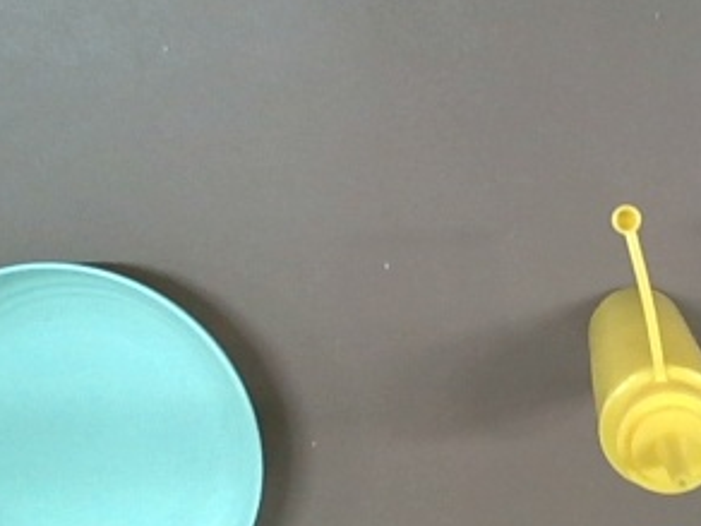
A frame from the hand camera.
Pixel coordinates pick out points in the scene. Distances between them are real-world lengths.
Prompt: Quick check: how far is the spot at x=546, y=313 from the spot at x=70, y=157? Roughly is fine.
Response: 0.25 m.

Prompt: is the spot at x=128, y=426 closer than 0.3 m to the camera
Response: Nope.

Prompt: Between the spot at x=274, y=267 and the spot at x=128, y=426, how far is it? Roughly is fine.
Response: 0.12 m.

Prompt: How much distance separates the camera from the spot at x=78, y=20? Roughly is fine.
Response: 0.48 m.

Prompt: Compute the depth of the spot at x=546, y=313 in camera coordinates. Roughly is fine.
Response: 0.46 m.

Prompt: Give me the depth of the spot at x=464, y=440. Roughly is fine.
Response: 0.48 m.

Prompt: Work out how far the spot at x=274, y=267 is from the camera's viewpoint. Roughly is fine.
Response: 0.48 m.

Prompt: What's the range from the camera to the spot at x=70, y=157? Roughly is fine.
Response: 0.50 m.

